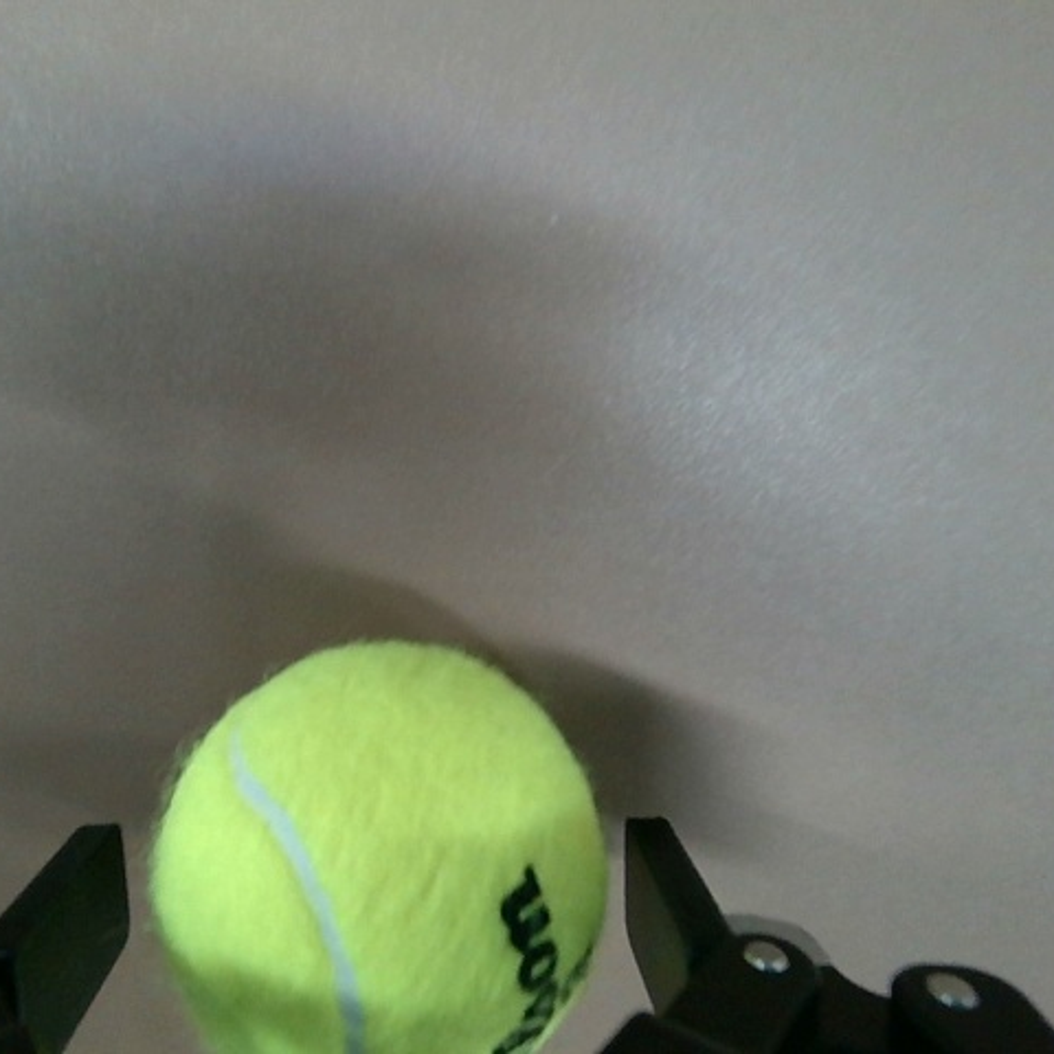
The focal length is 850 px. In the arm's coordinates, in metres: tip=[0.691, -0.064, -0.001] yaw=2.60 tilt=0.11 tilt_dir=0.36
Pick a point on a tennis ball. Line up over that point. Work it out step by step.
Tennis ball: pixel (380, 866)
Going straight down, the gripper lands at: (378, 837)
Gap right in the picture: about 0.008 m
Gap up in the picture: about 0.030 m (as if seen from straight overhead; perspective puts the point's pixel below the landing spot)
Picture right, in the arm's axes = (cos(yaw), sin(yaw)) = (cos(2.60), sin(2.60)) = (-0.857, 0.516)
Picture up, in the arm's axes = (-sin(yaw), cos(yaw)) = (-0.516, -0.857)
Move = gap right * picture right + gap up * picture up = 0.008 * (-0.857, 0.516) + 0.030 * (-0.516, -0.857) = (-0.022, -0.022) m
Target = tip + move = (0.691, -0.064) + (-0.022, -0.022) = (0.669, -0.086) m
Distance to move = sqrt((-0.022)^2 + (-0.022)^2) = 0.031 m
Lined up to begin with (within 0.02 m)? 0.031 >= 0.02, so no
